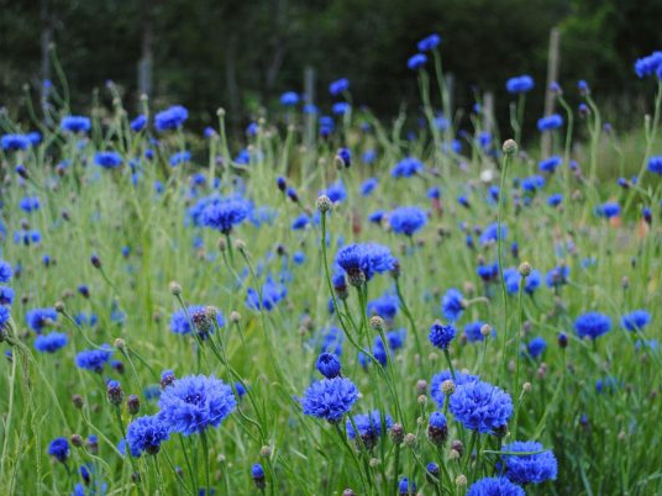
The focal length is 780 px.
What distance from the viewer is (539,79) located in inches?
636

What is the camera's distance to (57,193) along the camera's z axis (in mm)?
2953

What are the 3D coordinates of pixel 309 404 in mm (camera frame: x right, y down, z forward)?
(-32, 233, 1165)

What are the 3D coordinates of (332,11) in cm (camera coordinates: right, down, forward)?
(4, -503, 1664)

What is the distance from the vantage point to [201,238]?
3.18 m

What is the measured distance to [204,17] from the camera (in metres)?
14.5

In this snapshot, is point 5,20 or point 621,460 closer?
point 621,460

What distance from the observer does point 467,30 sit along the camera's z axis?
15.8 metres

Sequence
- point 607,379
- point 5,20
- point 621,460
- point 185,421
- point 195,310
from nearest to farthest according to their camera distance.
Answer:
point 185,421
point 195,310
point 621,460
point 607,379
point 5,20

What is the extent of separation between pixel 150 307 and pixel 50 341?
1.66ft

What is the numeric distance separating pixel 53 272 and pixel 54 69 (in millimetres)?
7470

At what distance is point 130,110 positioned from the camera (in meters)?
10.2

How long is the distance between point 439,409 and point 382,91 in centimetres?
1377

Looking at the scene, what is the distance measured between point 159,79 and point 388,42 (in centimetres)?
486

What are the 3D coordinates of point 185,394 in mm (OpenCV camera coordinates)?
(-215, 217, 1158)

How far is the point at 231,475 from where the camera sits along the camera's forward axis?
1777 millimetres

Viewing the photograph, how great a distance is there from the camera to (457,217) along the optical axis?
3.40m

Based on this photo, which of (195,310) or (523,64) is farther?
(523,64)

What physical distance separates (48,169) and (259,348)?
146 cm

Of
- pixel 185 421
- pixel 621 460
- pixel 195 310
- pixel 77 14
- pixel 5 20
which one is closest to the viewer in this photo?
pixel 185 421

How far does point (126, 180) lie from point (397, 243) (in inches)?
40.4

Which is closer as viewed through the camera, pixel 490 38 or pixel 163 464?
pixel 163 464

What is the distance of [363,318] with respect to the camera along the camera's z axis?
1296mm
